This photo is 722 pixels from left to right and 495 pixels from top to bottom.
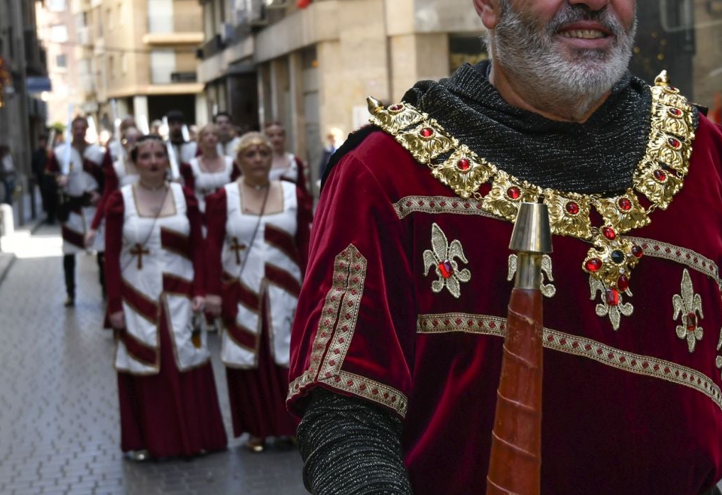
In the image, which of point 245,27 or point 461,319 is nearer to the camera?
point 461,319

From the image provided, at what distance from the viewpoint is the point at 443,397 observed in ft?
7.13

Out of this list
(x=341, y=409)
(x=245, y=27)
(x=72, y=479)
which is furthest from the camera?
(x=245, y=27)

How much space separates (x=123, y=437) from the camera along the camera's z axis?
8587 millimetres

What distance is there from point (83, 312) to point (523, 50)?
13.9m

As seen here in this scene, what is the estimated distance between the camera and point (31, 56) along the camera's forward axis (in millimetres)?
62088

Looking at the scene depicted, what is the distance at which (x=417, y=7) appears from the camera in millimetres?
29437

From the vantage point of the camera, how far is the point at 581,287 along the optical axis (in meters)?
2.20

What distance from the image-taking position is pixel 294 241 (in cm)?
878

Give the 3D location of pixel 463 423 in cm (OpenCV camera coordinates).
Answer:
(16, 28, 216)

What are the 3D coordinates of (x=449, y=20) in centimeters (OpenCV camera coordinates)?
(187, -479, 2937)

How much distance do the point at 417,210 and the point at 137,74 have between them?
7733 cm

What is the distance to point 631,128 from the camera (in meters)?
2.44

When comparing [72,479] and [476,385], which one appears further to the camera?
[72,479]

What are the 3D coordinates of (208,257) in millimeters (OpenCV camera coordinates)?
(-978, 64, 8883)

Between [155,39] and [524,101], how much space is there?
7725 cm

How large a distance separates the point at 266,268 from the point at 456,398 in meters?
6.62

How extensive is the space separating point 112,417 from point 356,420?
800cm

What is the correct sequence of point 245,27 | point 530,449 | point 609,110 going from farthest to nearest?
point 245,27
point 609,110
point 530,449

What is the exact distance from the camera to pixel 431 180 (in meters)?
2.24

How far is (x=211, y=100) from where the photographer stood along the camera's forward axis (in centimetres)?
6033

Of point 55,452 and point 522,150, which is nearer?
point 522,150

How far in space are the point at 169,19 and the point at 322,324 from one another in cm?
7881
